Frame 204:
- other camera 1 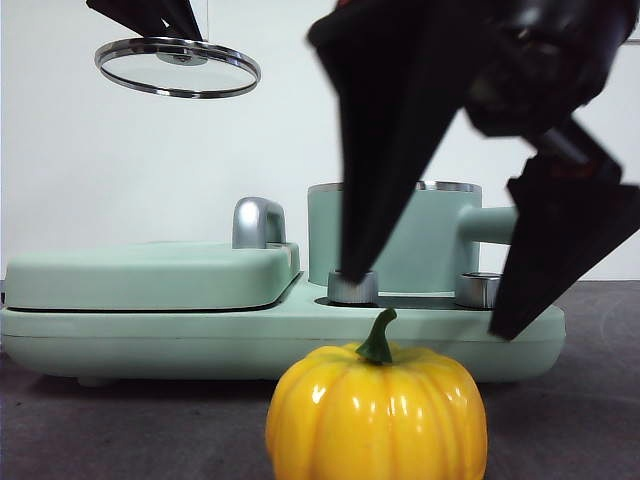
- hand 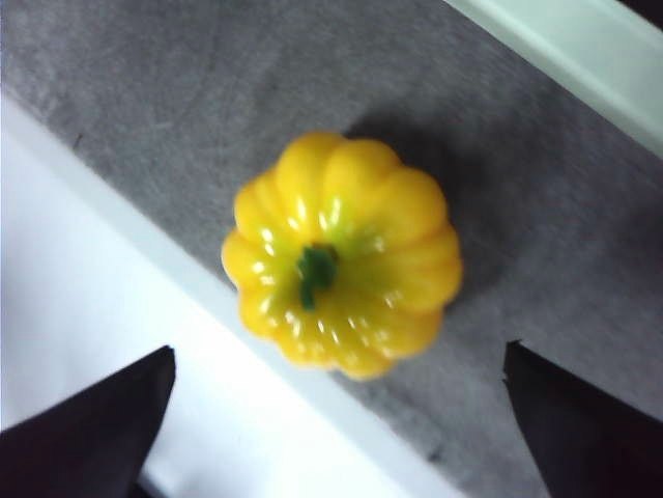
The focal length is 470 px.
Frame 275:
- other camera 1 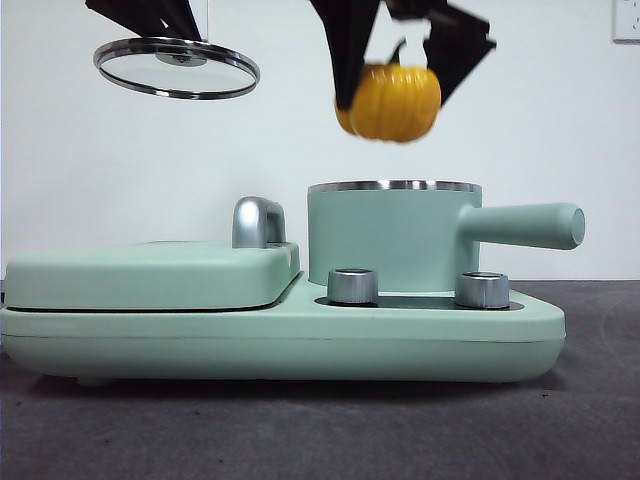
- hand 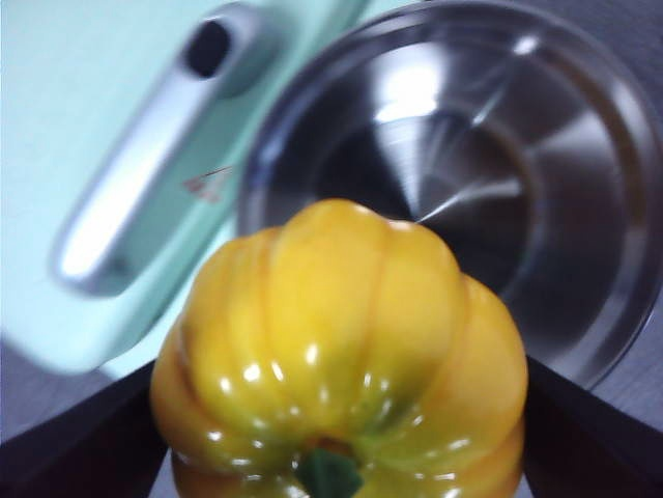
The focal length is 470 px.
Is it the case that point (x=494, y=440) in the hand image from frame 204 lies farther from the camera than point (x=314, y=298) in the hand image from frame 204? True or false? true
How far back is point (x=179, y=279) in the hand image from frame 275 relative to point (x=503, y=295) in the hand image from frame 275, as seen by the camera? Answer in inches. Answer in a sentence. From the viewpoint, point (x=179, y=279) in the hand image from frame 275 is farther than point (x=503, y=295) in the hand image from frame 275 by approximately 1.4 inches.
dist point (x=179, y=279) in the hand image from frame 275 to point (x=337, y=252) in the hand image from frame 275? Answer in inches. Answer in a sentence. The actual distance between point (x=179, y=279) in the hand image from frame 275 and point (x=337, y=252) in the hand image from frame 275 is close to 7.2 inches.
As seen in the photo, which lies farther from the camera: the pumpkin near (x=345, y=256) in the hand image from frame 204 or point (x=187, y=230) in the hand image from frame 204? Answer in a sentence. Comparing how far the pumpkin near (x=345, y=256) in the hand image from frame 204 and point (x=187, y=230) in the hand image from frame 204 are from the camera, the farther is point (x=187, y=230) in the hand image from frame 204.
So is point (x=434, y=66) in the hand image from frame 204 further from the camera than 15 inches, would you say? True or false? false
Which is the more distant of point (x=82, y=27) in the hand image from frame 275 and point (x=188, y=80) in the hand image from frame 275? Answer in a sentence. For point (x=82, y=27) in the hand image from frame 275 versus point (x=188, y=80) in the hand image from frame 275, the deeper object is point (x=82, y=27) in the hand image from frame 275.
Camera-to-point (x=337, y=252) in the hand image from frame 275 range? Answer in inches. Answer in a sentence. Point (x=337, y=252) in the hand image from frame 275 is at a depth of 3.3 inches.
